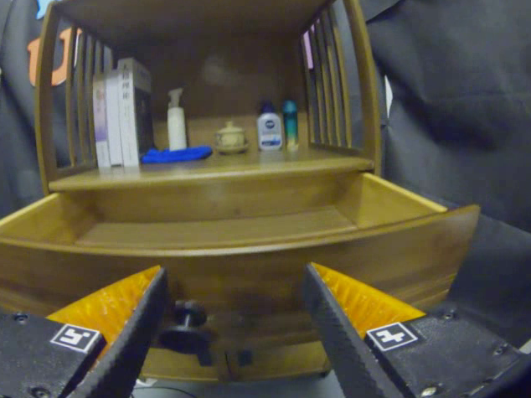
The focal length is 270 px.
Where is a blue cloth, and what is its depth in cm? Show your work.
Position in the image: (177, 154)
Endpoints: (141, 158), (211, 153)
Apparent size = sqrt((211 - 141)^2 + (158 - 153)^2) = 70 px
Real size ≈ 15.6 cm
Distance from the camera = focal length * real size / apparent size = 270 * 15.6 / 70 = 60.2 cm
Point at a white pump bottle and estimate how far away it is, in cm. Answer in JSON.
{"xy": [177, 120], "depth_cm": 65.5}
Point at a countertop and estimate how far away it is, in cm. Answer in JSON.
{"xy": [214, 170], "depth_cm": 41.5}
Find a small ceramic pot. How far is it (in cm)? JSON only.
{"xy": [230, 137], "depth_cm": 64.2}
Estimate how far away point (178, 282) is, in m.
0.143
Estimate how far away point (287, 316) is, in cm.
15.1
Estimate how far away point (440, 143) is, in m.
0.691
